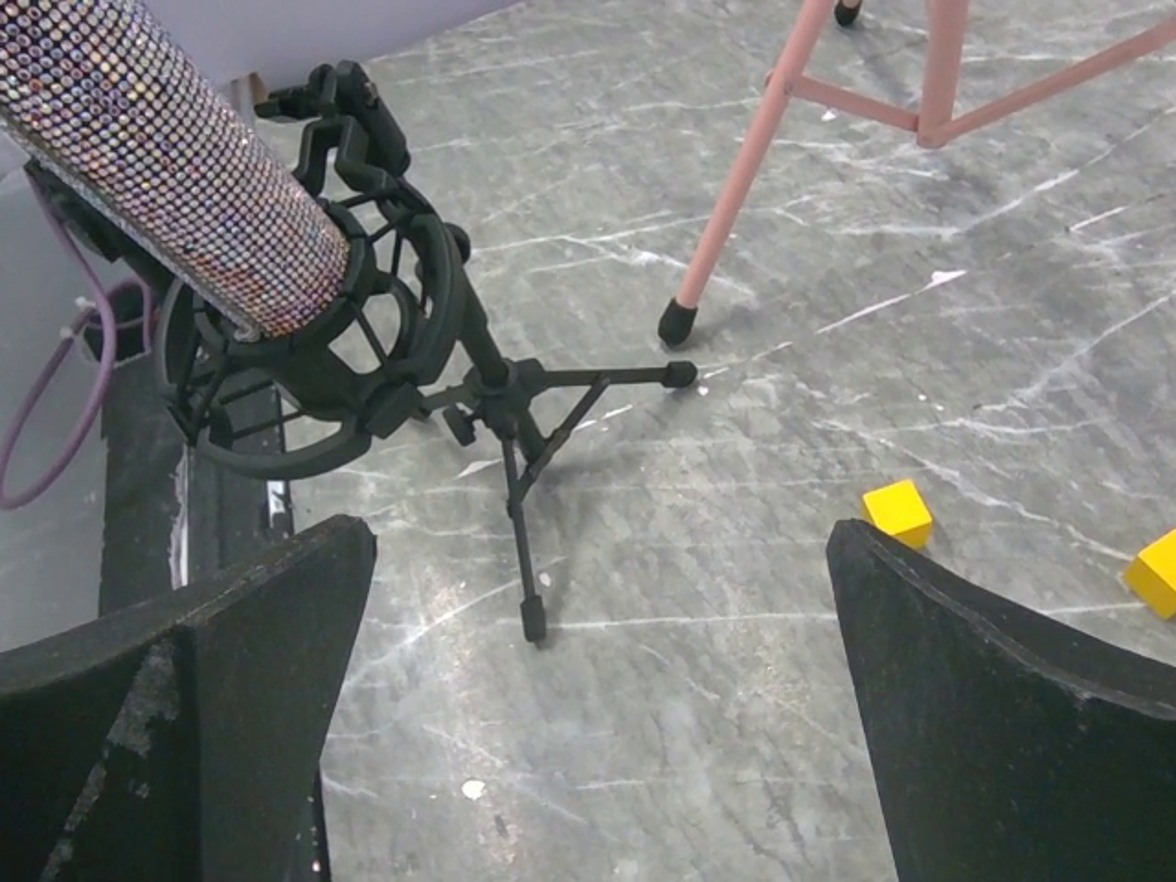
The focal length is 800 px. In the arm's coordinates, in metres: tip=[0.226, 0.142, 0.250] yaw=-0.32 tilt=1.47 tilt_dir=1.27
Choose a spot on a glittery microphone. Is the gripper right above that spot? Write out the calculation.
Glittery microphone: pixel (72, 68)
Where the gripper would land: (718, 790)
Offset right in the image ≈ -0.094 m
Offset up in the image ≈ 0.080 m
Image right, in the arm's axes = (cos(yaw), sin(yaw)) = (cos(-0.32), sin(-0.32)) = (0.949, -0.315)
Image up, in the arm's axes = (-sin(yaw), cos(yaw)) = (0.315, 0.949)
Move = offset right · image right + offset up · image up = -0.094 · (0.949, -0.315) + 0.080 · (0.315, 0.949) = (-0.064, 0.106) m
Goal = tip + move = (0.226, 0.142) + (-0.064, 0.106) = (0.162, 0.248) m
Length of the move = √((-0.064)² + 0.106²) = 0.124 m
Lined up (within 0.02 m)? 0.124 ≥ 0.02, so no
